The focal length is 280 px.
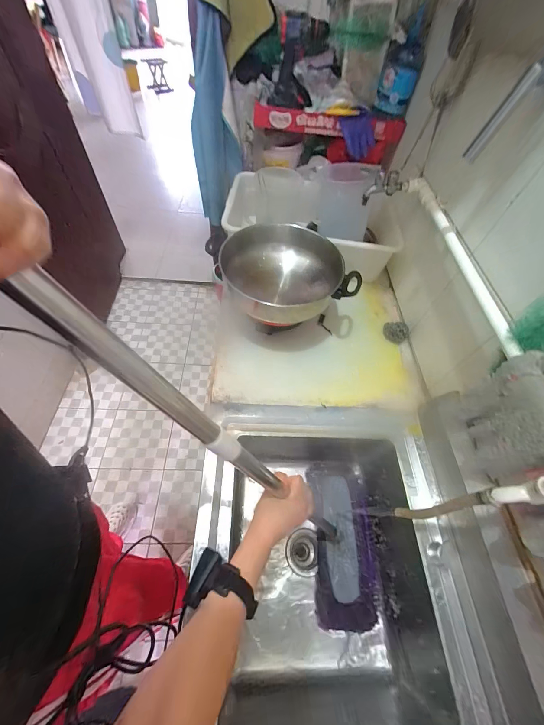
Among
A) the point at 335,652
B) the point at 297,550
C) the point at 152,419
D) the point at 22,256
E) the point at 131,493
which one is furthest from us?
the point at 152,419

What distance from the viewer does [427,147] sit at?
837 millimetres

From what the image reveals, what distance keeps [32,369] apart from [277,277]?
1.487 meters

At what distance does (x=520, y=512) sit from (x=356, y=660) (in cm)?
54.0

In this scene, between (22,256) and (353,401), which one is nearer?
(22,256)

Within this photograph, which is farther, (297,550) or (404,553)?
(297,550)

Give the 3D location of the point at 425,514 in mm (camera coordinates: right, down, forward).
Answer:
(278, 274, 505)

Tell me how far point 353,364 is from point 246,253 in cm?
46.2

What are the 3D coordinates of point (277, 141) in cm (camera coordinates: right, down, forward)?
(2.3, -85.9, 108.7)

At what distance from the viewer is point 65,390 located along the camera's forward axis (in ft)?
5.104

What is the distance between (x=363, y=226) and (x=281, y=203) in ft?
1.000

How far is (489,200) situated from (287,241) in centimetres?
50.9

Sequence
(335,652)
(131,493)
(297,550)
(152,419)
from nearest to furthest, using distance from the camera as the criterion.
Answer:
(335,652) < (297,550) < (131,493) < (152,419)

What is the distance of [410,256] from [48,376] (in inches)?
71.93

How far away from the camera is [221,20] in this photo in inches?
35.90

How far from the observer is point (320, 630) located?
0.687 meters

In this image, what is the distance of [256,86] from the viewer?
1033mm

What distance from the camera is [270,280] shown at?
829 mm

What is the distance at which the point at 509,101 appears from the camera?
462mm

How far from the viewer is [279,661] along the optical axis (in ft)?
2.122

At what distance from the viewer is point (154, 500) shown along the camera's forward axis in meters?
1.273

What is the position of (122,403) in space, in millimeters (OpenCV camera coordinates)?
(-795, 218, 1488)

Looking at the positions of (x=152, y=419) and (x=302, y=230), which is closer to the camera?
(x=302, y=230)
